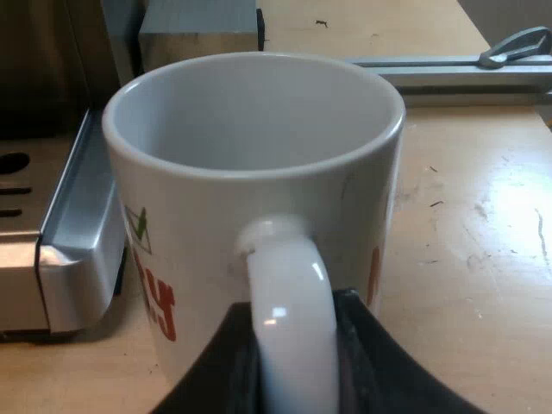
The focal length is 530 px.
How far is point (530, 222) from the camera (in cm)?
32.7
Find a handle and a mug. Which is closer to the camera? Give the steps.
Handle: pixel (294, 315), depth ~ 9.5 cm
Mug: pixel (254, 159), depth ~ 18.1 cm
Depths: 9.5 < 18.1
Closer: handle
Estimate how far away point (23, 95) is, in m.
0.31
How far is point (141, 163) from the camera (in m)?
0.12
